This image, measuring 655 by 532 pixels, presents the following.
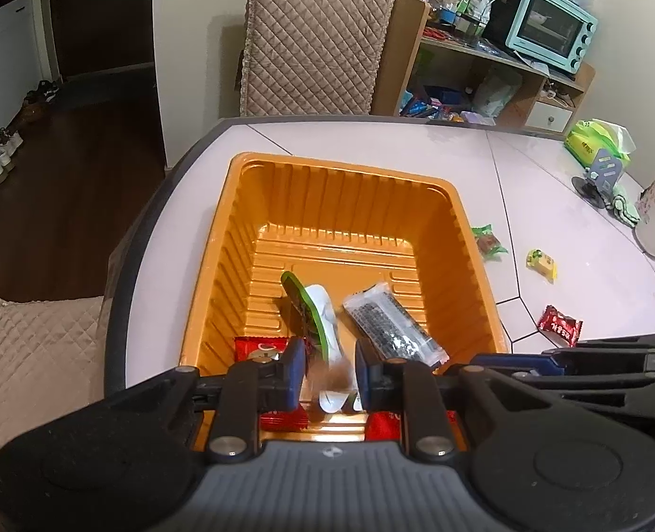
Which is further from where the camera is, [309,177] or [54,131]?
[54,131]

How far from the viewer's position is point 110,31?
1.784 metres

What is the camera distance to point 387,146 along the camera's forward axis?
0.479m

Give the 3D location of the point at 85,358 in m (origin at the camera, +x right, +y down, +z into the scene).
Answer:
(-0.442, 0.171, 0.518)

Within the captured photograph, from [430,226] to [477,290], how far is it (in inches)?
4.05

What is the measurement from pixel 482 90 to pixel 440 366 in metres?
1.377

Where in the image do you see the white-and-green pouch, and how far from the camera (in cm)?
(322, 310), 27.3 cm

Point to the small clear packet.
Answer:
(336, 378)

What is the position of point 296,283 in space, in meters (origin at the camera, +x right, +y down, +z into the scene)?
(-0.023, 0.013, 0.263)

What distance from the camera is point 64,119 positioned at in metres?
1.651

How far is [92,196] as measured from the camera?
129.4 cm

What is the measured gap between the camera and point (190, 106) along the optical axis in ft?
3.907

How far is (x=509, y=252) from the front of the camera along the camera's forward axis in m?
0.385

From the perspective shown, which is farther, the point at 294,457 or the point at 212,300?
the point at 212,300

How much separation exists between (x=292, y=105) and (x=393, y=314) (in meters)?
0.950

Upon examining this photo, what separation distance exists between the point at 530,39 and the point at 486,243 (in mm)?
1129

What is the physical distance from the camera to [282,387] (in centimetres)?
9.9

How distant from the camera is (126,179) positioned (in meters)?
1.386

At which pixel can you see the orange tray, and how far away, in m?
[341, 182], 0.321 m

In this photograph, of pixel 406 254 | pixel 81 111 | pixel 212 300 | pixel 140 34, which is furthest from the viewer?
pixel 140 34

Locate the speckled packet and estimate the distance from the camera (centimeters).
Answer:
(393, 329), 26.8 centimeters
